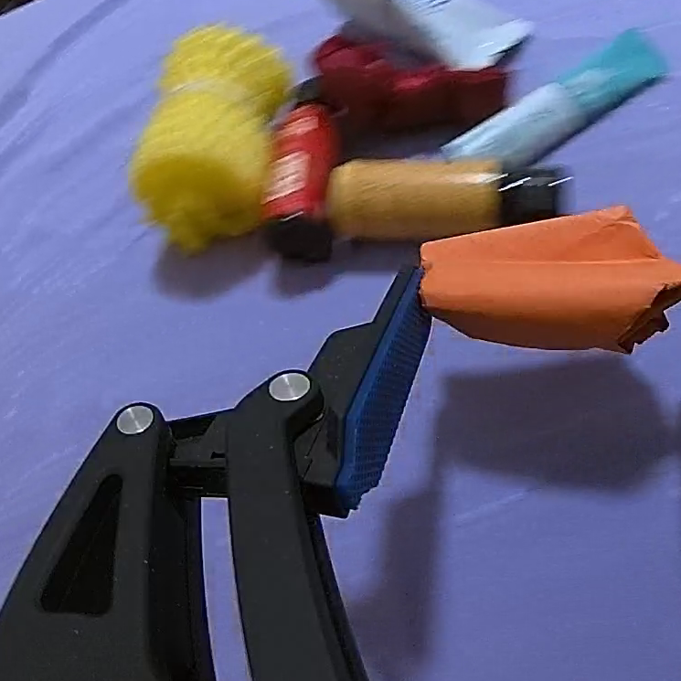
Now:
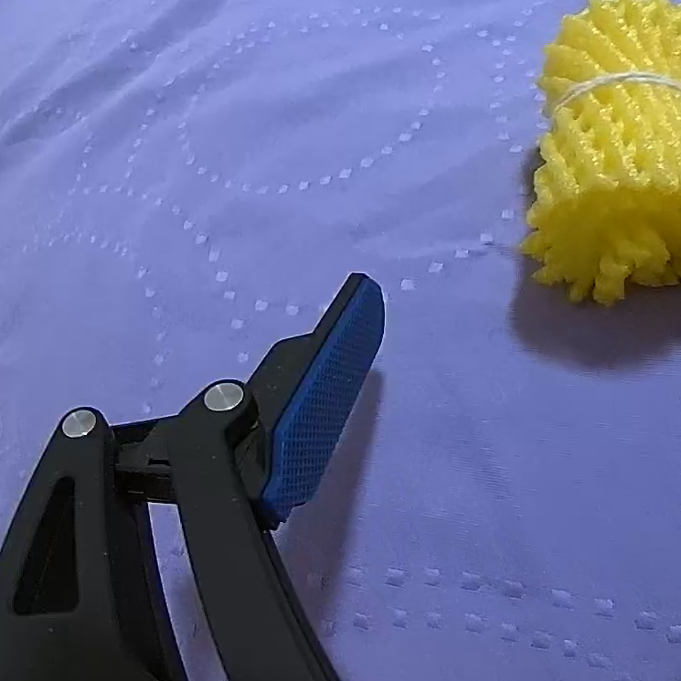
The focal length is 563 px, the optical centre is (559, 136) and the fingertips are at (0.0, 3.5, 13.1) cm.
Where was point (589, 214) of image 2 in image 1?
[148, 187]
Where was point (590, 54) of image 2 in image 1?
[167, 82]
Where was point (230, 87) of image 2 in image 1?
[28, 153]
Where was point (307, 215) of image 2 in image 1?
[63, 229]
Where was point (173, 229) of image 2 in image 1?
out of view
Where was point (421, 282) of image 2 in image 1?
[113, 258]
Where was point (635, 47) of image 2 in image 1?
[186, 70]
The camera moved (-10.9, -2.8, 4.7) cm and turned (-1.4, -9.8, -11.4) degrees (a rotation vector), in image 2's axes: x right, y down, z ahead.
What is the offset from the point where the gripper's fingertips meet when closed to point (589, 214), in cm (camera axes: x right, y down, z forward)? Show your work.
In image 1: (148, 187)
Lens distortion: too large to triangulate
Estimated depth ≈ 11.8 cm
Right of the camera = (x − centre x) × depth ÷ focal length = (589 − 559) × 11.8 ÷ 563 = 0.6 cm
Down from the camera = (y − centre y) × depth ÷ focal length = (214 − 136) × 11.8 ÷ 563 = 1.6 cm
From the fingertips = (right, down, depth) − fingertips = (0.6, 1.6, 11.8) − (0.0, 3.5, 13.1) = (0.6, -1.9, -1.3) cm
Between the fingers? no
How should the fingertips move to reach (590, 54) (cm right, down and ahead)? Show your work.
In image 1: (167, 82)
Lens distortion: too large to triangulate
Estimated depth ≈ 13.9 cm
Right of the camera = (x − centre x) × depth ÷ focal length = (590 − 559) × 13.9 ÷ 563 = 0.8 cm
Down from the camera = (y − centre y) × depth ÷ focal length = (54 − 136) × 13.9 ÷ 563 = -2.0 cm
From the fingertips = (right, down, depth) − fingertips = (0.8, -2.0, 13.9) − (0.0, 3.5, 13.1) = (0.8, -5.5, 0.8) cm
Between the fingers? no
